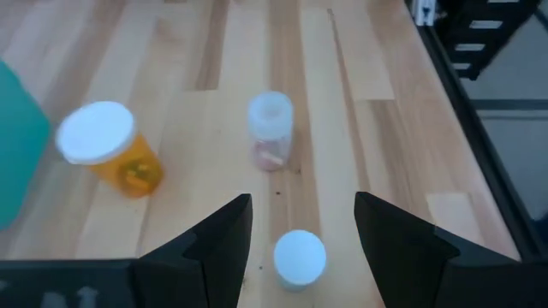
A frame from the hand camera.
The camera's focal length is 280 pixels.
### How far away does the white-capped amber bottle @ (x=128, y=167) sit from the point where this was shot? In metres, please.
Approx. 0.18 m

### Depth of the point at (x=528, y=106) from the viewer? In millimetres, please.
Approx. 1391 mm

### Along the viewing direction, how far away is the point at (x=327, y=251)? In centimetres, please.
Approx. 20 cm

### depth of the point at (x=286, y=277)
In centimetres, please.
Approx. 13 cm

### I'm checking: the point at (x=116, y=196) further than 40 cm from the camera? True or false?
False

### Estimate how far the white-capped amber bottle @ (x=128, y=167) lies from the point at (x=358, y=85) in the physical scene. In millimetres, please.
Approx. 222 mm

